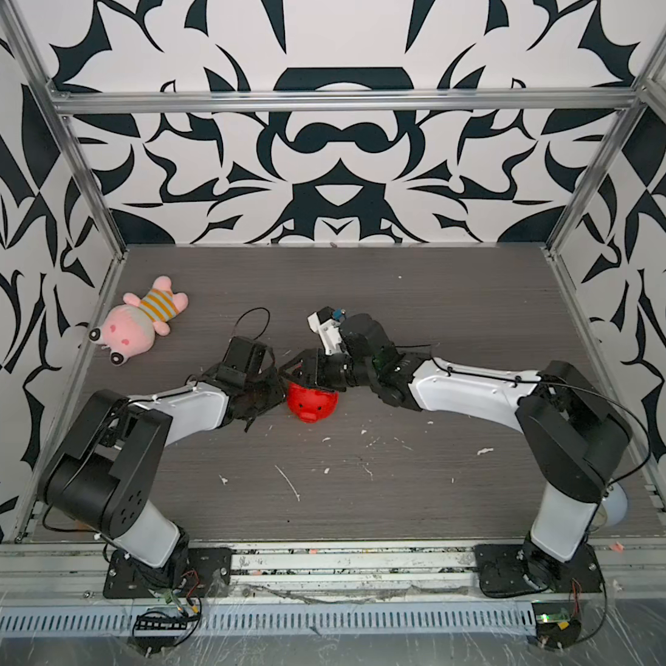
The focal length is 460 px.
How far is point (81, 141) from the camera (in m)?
1.03
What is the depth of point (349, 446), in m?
0.89
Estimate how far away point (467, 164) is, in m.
1.09
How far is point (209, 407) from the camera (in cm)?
63.5
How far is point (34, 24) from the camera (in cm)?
84.9
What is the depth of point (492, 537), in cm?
79.3
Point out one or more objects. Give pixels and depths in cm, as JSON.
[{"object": "pink plush pig toy", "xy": [132, 327], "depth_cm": 97.7}, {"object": "white vented cable duct", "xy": [220, 618], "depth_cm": 71.6}]
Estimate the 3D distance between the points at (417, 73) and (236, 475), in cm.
85.6
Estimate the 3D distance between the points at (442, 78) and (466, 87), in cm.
5.2
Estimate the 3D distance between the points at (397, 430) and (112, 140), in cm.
87.6
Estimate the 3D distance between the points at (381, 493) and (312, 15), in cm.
87.4
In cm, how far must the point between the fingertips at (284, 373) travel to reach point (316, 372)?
11.0
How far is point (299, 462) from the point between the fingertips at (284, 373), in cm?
17.8
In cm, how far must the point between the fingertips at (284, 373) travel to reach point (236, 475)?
21.1
